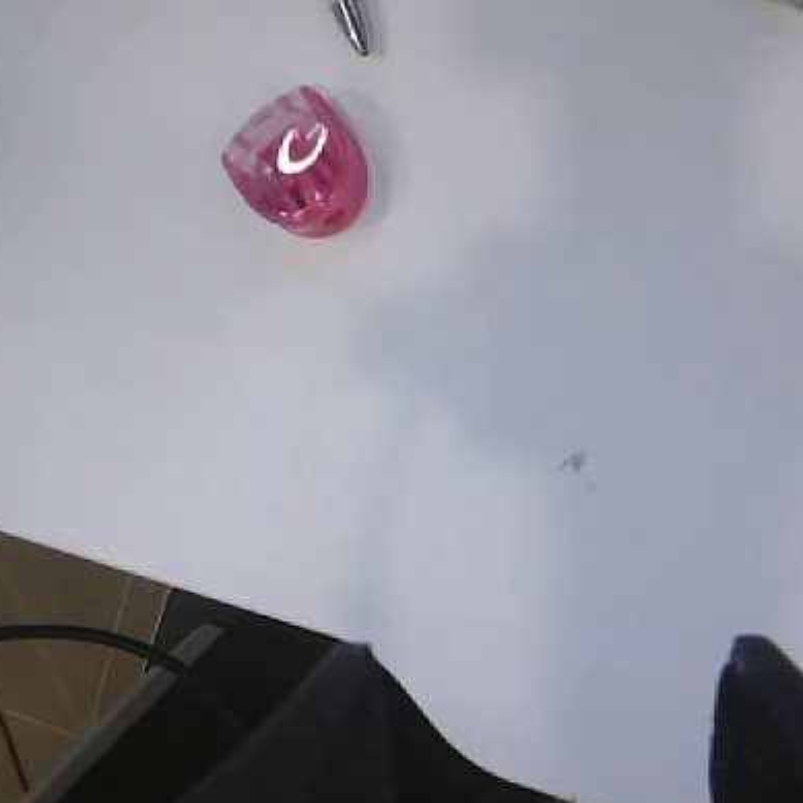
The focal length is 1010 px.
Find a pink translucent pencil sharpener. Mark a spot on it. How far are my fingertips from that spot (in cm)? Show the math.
Where the fingertips would meet: pixel (541, 668), depth ≈ 12.1 cm
Pink translucent pencil sharpener: pixel (296, 164), depth ≈ 30.0 cm
Ahead = object depth − fingertip depth = 30.0 − 12.1 = 17.9 cm
Right of the fingertips ≈ -7.4 cm
Down from the fingertips ≈ -11.1 cm
Distance = √(ahead² + right² + down²) = √(17.9² + (-7.4)² + (-11.1)²) = 22.3 cm
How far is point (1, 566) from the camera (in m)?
1.19
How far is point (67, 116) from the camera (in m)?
0.34
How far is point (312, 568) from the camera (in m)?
0.32
